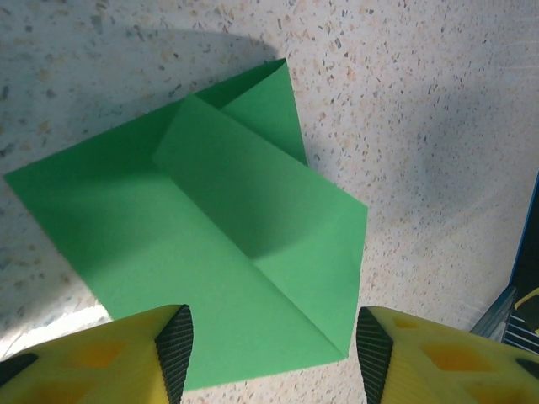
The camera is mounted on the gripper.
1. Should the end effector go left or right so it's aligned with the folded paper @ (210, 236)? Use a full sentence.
In this image, the folded paper @ (210, 236) sits on the gripper's left.
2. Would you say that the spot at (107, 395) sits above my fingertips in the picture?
No.
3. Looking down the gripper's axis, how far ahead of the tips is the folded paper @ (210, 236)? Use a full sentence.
The approach-axis offset between the TCP and the folded paper @ (210, 236) is 4 cm.
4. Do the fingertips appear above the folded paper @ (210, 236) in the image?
No.
